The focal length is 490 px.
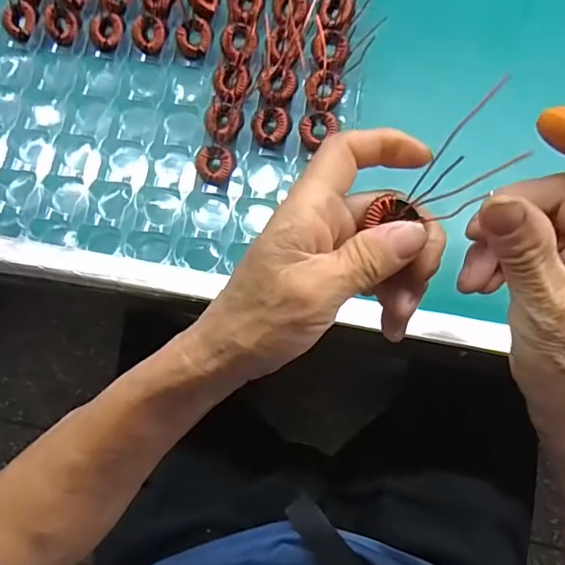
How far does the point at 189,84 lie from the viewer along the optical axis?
0.376 m

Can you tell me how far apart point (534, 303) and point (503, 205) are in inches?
1.81

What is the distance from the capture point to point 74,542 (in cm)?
27.6

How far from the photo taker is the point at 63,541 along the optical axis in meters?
0.270

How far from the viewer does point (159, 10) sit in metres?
0.382

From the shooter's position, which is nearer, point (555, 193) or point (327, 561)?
point (555, 193)

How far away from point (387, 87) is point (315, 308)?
24.2 centimetres

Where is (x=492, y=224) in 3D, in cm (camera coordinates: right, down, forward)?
(8.6, -2.3, 20.6)

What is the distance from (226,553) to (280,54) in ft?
1.292

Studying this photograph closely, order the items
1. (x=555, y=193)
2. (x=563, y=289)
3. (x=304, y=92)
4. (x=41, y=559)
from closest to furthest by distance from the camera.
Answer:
(x=563, y=289)
(x=555, y=193)
(x=41, y=559)
(x=304, y=92)

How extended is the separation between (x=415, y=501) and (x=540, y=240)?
293mm

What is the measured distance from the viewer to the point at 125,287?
0.332 meters

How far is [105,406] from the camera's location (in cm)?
25.2

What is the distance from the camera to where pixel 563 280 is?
212 millimetres

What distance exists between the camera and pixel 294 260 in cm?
21.3

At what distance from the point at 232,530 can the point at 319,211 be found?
32.9 centimetres

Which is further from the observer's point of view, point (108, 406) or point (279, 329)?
point (108, 406)

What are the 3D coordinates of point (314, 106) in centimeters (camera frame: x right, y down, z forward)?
(2.2, -12.3, 35.6)

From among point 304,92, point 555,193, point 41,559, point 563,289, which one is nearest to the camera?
point 563,289

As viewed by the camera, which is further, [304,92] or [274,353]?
[304,92]

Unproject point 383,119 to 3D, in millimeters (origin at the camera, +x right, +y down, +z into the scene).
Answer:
(73, -118, 369)

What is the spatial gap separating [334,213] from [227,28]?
0.758 ft

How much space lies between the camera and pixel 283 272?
210mm
